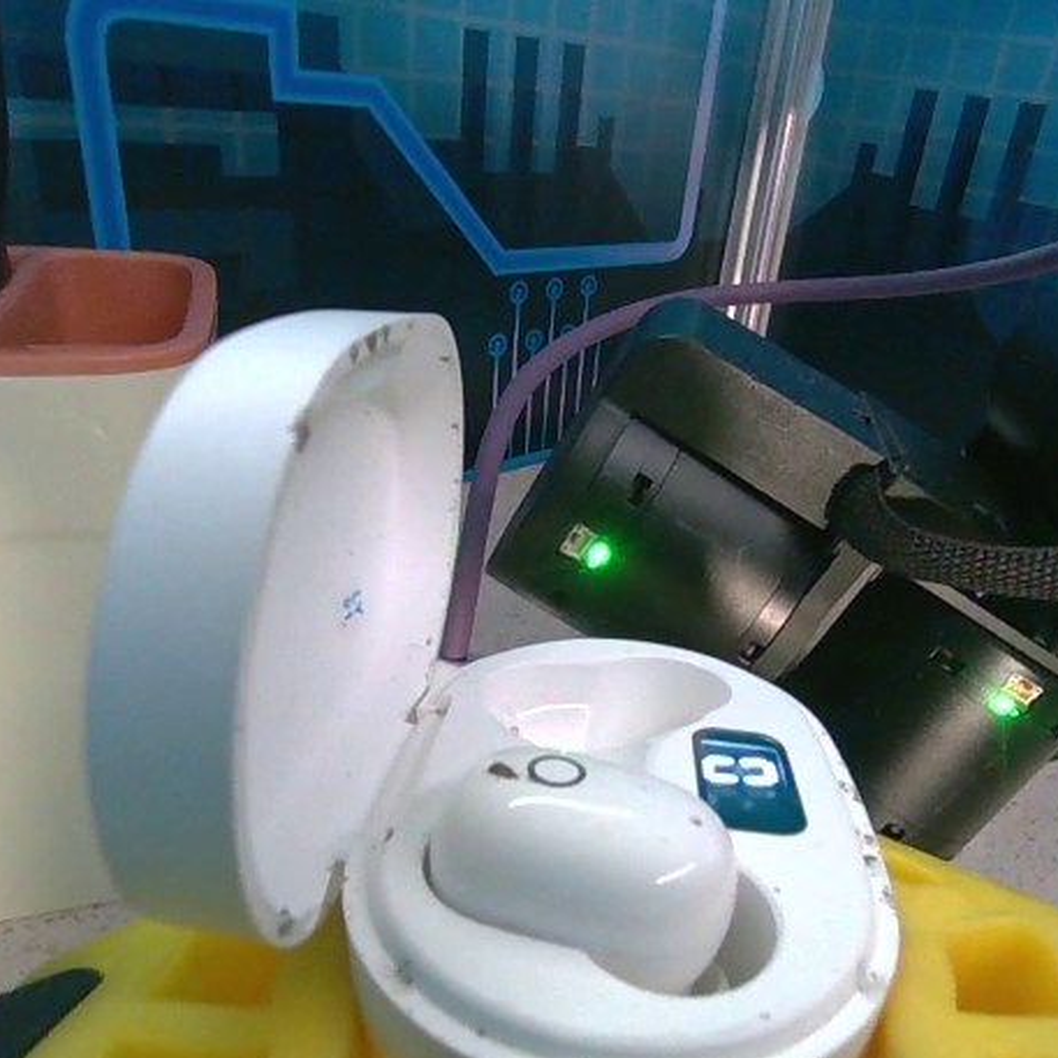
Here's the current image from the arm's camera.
Query: What's the grasp width for the glossy white earbud, in cm?
Result: 1.2 cm
Query: Tell me the distance between the camera and the white charging case. In cm, please.
Result: 6.8 cm
Query: Quick question, how long is the glossy white earbud, in cm?
Result: 2.0 cm
